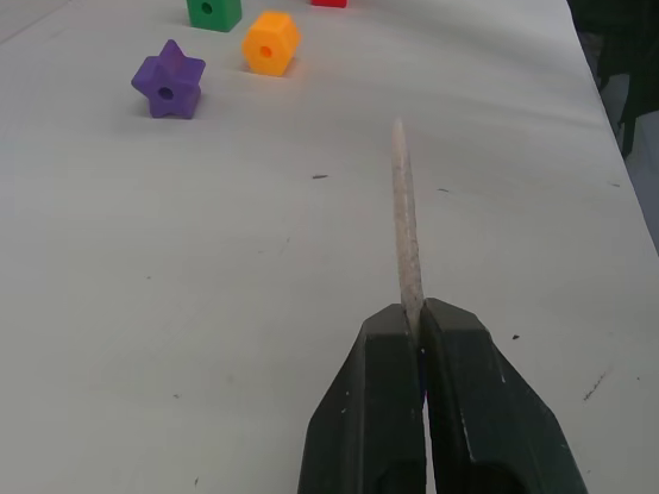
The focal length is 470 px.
Query: So if the green block at (214, 10) were to go to where the yellow-orange block at (272, 37) is, what's that move in the camera's left/right, up/down and forward/back?
Result: right: 51 millimetres, then down: 43 millimetres, then back: 47 millimetres
Query: Would a 40 millimetres gap between the fingers be wide enough for the yellow-orange block at (272, 37)? Reply YES or NO.
Result: YES
Query: With the wrist camera held in place, toward which side should the purple block at (167, 77) be moved to centre it horizontally in the image?
Result: right
